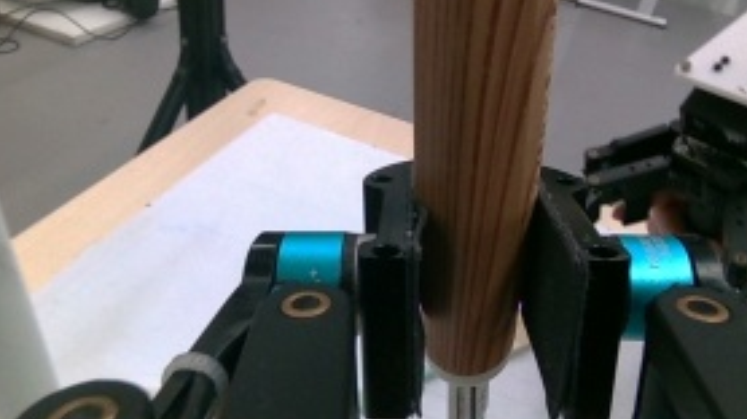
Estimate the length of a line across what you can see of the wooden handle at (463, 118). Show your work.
Physical size: about 1.9 cm
Opposite edges: (414, 117), (543, 120)
Size in pixels = sqrt((543 - 414)^2 + (120 - 117)^2) = 129 px
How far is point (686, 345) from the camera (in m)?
0.064
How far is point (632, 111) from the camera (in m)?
2.243
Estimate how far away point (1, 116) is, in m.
1.605
